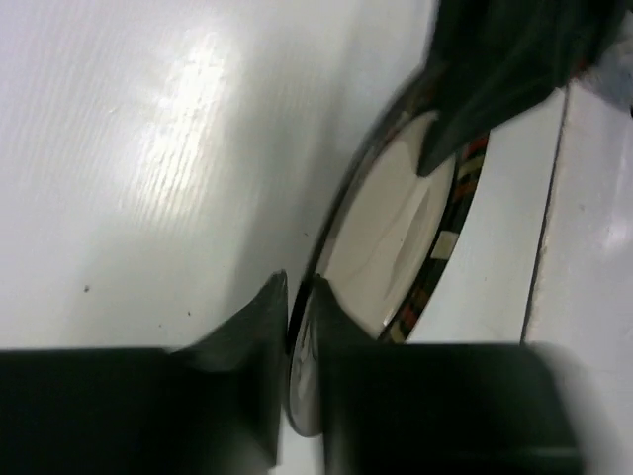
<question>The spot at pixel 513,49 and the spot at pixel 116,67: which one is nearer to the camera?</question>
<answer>That's the spot at pixel 513,49.</answer>
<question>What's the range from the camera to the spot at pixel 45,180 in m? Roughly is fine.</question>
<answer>I'd estimate 0.22 metres.</answer>
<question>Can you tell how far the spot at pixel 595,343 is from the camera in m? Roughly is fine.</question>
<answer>The spot at pixel 595,343 sits about 0.41 metres away.</answer>
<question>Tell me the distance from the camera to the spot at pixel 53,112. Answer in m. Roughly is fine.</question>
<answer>Somewhere near 0.22 metres.</answer>
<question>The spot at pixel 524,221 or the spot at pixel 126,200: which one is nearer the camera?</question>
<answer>It's the spot at pixel 126,200.</answer>
